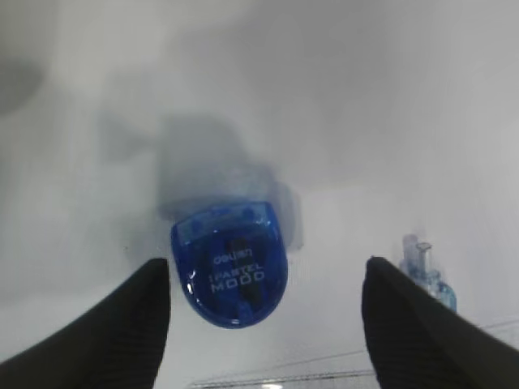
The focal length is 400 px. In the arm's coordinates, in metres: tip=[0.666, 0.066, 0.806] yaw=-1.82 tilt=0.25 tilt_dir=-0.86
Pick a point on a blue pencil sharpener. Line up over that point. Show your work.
Blue pencil sharpener: pixel (231, 276)
Spot straight below the gripper: (263, 274)
Error right in the image ≈ -0.010 m
Error up in the image ≈ -0.001 m
Image right, in the arm's axes = (cos(yaw), sin(yaw)) = (cos(-1.82), sin(-1.82)) = (-0.247, -0.969)
Image up, in the arm's axes = (-sin(yaw), cos(yaw)) = (0.969, -0.247)
Move = error right × image right + error up × image up = -0.010 × (-0.247, -0.969) + (-0.001) × (0.969, -0.247) = (0.002, 0.010) m
Target = tip + move = (0.666, 0.066) + (0.002, 0.010) = (0.668, 0.076) m
Distance to move = √(0.002² + 0.010²) = 0.010 m
Already lined up (within 0.02 m)? 0.010 < 0.02, so yes
